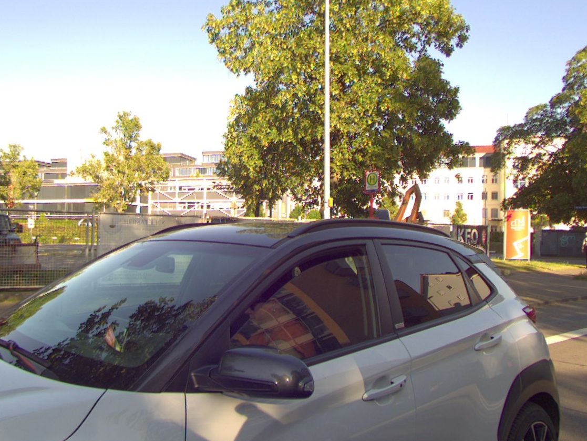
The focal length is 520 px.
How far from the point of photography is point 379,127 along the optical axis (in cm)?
1902

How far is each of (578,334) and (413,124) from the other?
29.3 ft

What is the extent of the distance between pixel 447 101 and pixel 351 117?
272cm

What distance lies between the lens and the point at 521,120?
43.2 meters

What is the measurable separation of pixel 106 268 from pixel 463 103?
15.4 metres

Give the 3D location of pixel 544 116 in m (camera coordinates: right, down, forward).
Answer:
(19.15, -7.81, 44.62)

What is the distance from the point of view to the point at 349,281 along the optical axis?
362cm

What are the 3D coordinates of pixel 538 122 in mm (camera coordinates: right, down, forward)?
(17915, -7015, 42619)

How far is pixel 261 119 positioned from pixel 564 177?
111 feet

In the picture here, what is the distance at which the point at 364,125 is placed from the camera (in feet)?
54.6

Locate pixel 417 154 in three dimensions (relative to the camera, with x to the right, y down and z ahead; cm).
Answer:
(420, -218, 1915)

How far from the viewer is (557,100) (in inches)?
1645

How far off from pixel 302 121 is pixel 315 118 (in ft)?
2.67

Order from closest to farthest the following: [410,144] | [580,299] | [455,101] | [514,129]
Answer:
1. [580,299]
2. [455,101]
3. [410,144]
4. [514,129]

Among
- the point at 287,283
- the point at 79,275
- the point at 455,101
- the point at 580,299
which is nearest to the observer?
the point at 79,275

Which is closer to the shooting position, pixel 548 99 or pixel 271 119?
pixel 271 119

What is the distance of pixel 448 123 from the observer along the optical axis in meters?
19.2

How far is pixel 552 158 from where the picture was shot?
4516cm

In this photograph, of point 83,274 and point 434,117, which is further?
point 434,117

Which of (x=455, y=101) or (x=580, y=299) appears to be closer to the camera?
(x=580, y=299)

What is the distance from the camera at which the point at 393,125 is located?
62.6 ft

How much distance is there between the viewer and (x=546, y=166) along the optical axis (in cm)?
4213

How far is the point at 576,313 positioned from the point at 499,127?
3442cm
